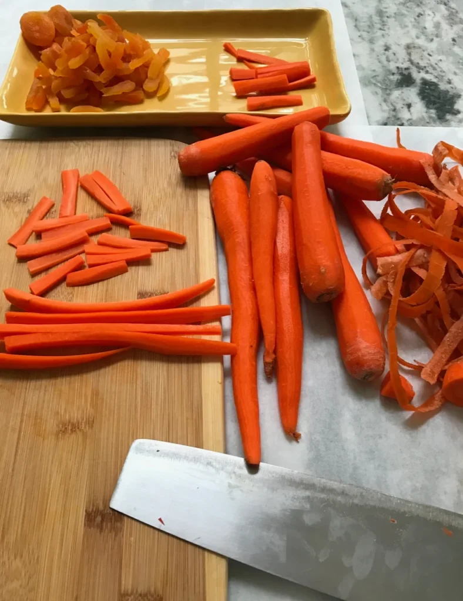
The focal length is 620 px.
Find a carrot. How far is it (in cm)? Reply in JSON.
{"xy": [241, 302], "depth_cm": 41.7}
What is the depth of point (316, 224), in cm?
41.9
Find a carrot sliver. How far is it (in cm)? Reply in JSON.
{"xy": [55, 276], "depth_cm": 41.7}
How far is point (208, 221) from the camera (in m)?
0.452
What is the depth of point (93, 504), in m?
0.353
